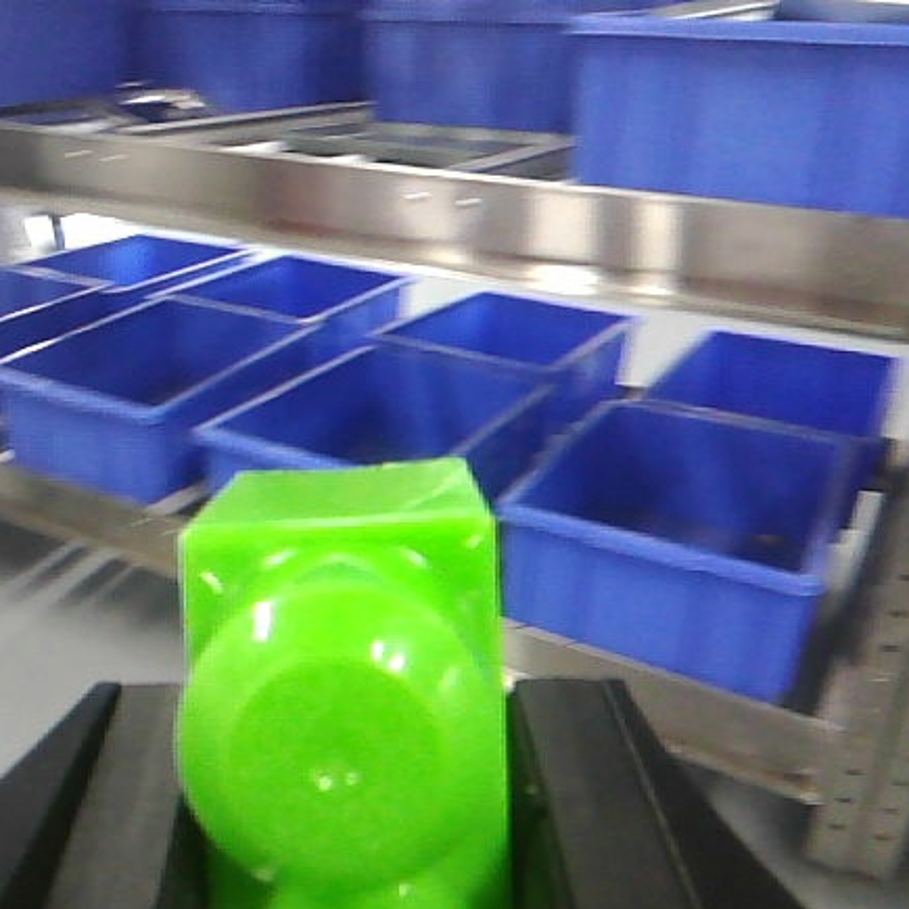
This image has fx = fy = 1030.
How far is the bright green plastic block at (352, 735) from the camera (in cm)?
9.9
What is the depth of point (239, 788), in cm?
9.5
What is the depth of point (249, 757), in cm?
9.5
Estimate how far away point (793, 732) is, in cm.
111.7
